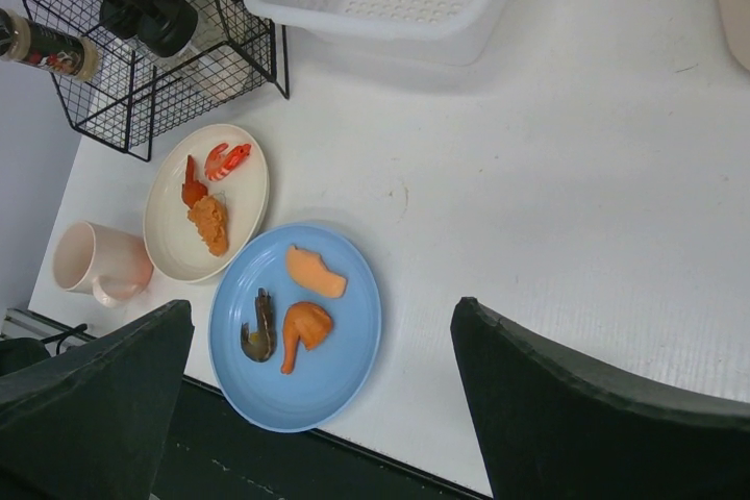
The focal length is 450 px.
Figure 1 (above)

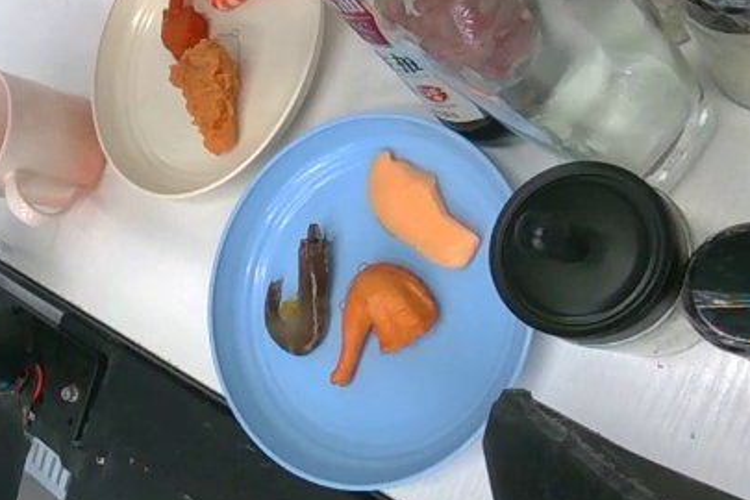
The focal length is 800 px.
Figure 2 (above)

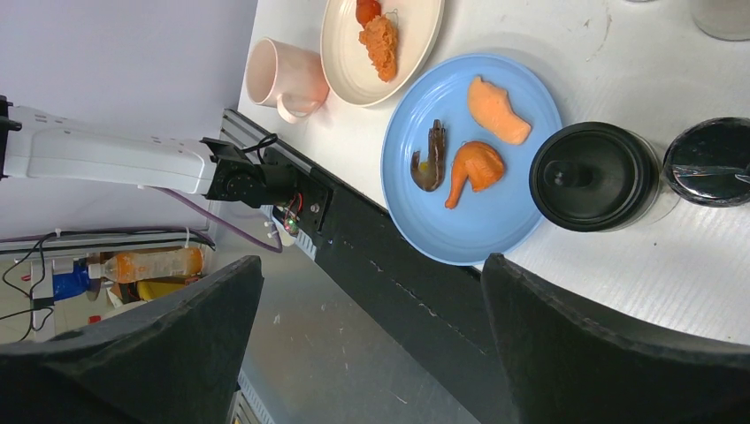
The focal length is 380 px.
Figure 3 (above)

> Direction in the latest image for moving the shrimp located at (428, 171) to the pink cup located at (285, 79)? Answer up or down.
up
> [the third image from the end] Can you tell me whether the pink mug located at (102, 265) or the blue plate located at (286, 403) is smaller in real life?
pink mug
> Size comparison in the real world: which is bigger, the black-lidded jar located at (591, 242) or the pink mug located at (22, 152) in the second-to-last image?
pink mug
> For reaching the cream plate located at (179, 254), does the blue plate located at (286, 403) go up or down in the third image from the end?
up
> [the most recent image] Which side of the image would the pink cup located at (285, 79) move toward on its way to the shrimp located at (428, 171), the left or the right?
right
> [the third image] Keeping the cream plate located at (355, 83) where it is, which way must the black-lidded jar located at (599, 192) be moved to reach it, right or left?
left
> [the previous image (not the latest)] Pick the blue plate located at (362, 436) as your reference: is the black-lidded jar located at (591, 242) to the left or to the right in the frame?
right
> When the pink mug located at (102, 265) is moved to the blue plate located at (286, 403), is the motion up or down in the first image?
down
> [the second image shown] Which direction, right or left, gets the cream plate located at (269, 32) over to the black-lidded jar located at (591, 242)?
right
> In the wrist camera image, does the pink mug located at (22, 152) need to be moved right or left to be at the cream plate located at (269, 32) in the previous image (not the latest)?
right
